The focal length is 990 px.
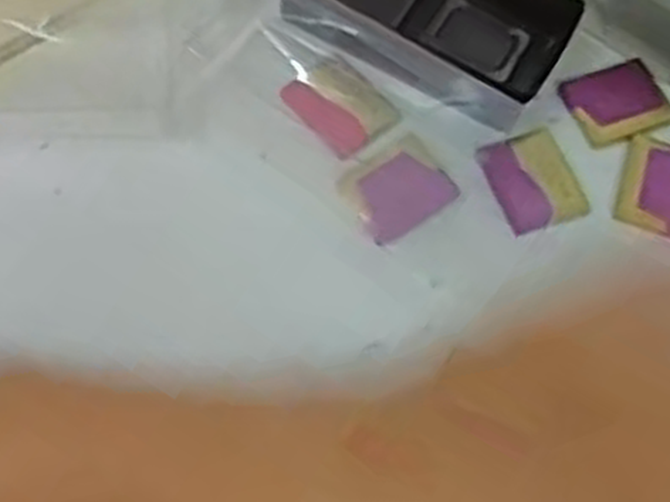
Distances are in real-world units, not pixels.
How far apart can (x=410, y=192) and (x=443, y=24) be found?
3.01 inches

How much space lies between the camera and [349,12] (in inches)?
16.54

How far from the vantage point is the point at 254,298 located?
1.225 ft

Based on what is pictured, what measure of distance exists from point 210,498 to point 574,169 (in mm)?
231

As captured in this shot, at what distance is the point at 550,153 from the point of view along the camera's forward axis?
412mm

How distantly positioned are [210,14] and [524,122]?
138mm

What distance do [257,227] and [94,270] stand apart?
65mm

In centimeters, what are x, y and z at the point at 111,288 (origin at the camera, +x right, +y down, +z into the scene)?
(-8.6, 1.4, 36.7)

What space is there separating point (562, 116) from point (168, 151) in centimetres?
16.4

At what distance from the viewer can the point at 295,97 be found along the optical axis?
40.8cm

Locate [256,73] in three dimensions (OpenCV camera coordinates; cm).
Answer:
(-3.4, -7.4, 40.9)

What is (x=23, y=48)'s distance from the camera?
0.403 metres

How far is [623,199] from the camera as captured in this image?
16.17 inches

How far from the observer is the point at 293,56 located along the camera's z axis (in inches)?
16.24

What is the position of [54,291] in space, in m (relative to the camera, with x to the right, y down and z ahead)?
(-0.107, 0.015, 0.363)

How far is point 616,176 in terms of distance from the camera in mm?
414

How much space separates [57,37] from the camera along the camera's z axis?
1.334 feet
